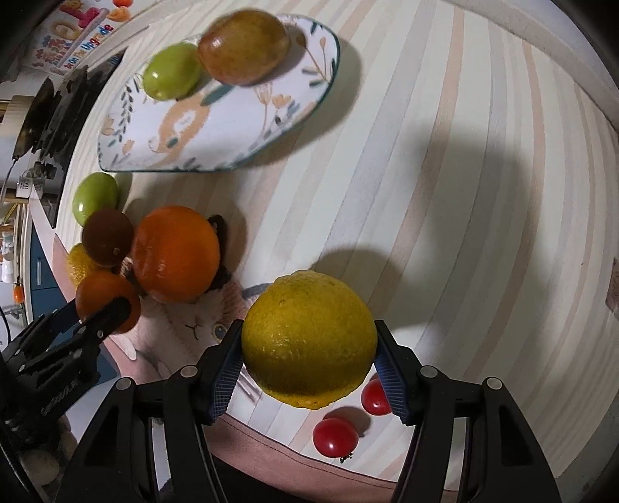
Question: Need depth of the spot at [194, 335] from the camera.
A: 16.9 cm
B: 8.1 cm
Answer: A

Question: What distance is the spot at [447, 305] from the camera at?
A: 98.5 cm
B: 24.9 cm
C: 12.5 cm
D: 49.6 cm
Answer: C

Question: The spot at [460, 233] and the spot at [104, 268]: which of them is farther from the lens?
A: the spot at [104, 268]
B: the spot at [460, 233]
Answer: A

